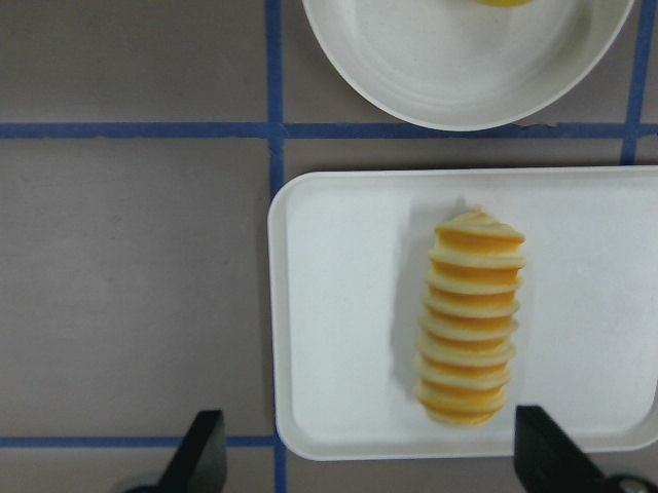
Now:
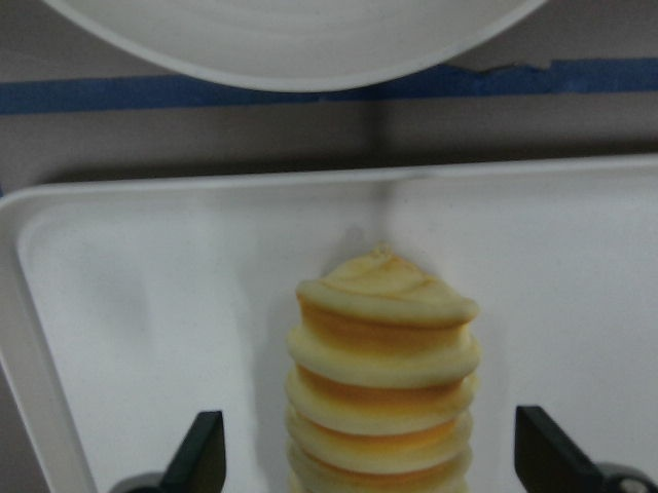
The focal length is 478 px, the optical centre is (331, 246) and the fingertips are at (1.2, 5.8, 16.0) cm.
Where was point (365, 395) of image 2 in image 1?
[474, 273]
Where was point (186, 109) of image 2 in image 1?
[384, 139]
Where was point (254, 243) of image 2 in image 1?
[410, 206]
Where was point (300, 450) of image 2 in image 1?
[431, 314]
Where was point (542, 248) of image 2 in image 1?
[552, 214]
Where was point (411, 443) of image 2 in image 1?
[494, 302]
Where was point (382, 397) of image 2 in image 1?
[483, 274]
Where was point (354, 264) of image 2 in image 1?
[464, 215]
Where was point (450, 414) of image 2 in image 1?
[513, 286]
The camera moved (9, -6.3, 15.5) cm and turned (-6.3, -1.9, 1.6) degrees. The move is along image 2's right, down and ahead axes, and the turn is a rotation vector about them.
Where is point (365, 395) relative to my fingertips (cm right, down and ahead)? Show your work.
Same point in image 1: (474, 273)
Lens distortion: small
Without the rotation = (474, 273) rotated by (6.3, 1.9, -1.6) degrees = (491, 216)
Parallax in y = 216 - 395 = -179 px
Pixels from centre = 216 - 246 = -30 px
Depth = (focal length * move down - pixels from centre * move ahead) / parallax = (478 * (-6.3) - (-30) * 15.5) / (-179) = (-3011.4 - (-465)) / (-179) = -2546.4 / (-179) = 14.2 cm
Right of the camera = (x - centre x) * depth / focal length = (365 - 331) * 14.2 / 478 = 1.0 cm
Down from the camera = (y - centre y) * depth / focal length = (395 - 246) * 14.2 / 478 = 4.4 cm
From the fingertips = (right, down, depth) - fingertips = (1.0, 4.4, 14.2) - (1.2, 5.8, 16.0) = (-0.2, -1.4, -1.8) cm
Between the fingers? maybe
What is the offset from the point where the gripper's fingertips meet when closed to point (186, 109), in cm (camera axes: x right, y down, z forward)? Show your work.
Same point in image 1: (384, 139)
Lens distortion: small
Without the rotation = (384, 139) rotated by (6.3, 1.9, -1.6) degrees = (398, 80)
Parallax in x = 398 - 186 = 212 px
Pixels from centre = 398 - 331 = 67 px
Depth = (focal length * move right - pixels from centre * move ahead) / parallax = (478 * 9 - 67 * 15.5) / 212 = (4302 - 1038.5) / 212 = 3263.5 / 212 = 15.4 cm
Right of the camera = (x - centre x) * depth / focal length = (186 - 331) * 15.4 / 478 = -4.7 cm
Down from the camera = (y - centre y) * depth / focal length = (109 - 246) * 15.4 / 478 = -4.4 cm
From the fingertips = (right, down, depth) - fingertips = (-4.7, -4.4, 15.4) - (1.2, 5.8, 16.0) = (-5.9, -10.2, -0.6) cm
Between the fingers? no
